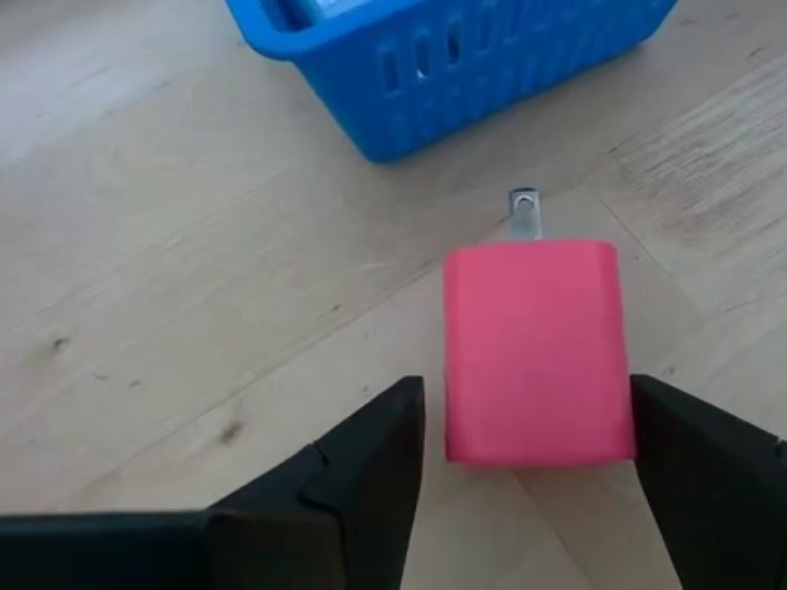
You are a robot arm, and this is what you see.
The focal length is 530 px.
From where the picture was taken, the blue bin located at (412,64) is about 10.6 cm away.
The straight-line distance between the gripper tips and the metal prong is 4.9 cm.
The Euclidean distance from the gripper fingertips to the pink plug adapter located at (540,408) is 2.5 cm.
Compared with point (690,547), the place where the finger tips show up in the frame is higher.
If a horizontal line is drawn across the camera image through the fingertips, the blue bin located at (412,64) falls above it.
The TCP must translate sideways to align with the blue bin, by 2.2 cm left.
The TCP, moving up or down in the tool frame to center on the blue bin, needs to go 6.4 cm up.
